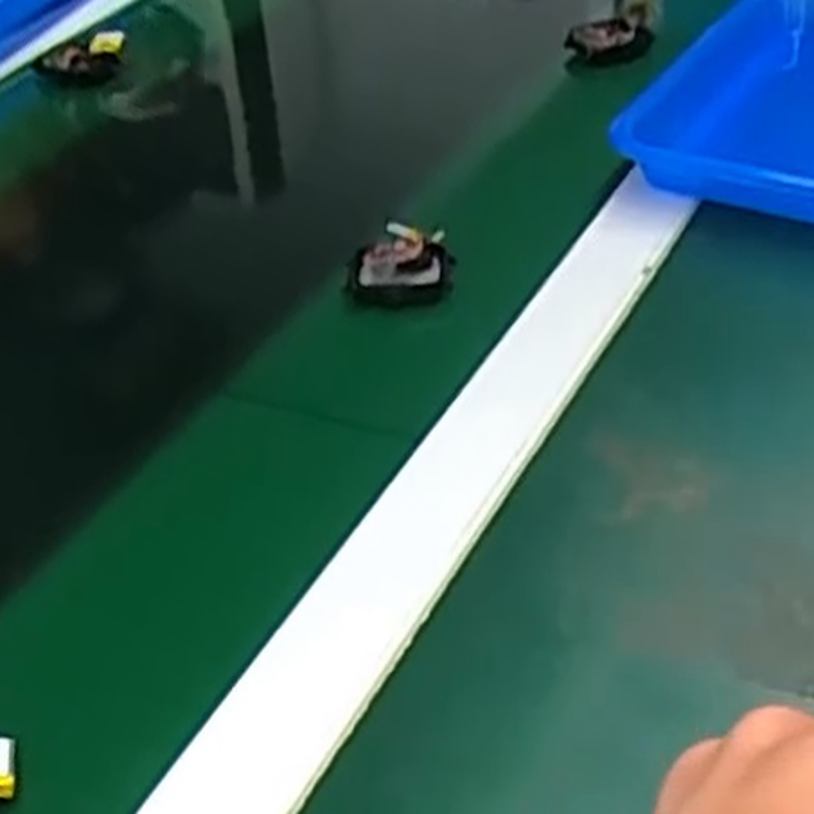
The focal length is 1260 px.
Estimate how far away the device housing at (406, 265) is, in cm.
55.9
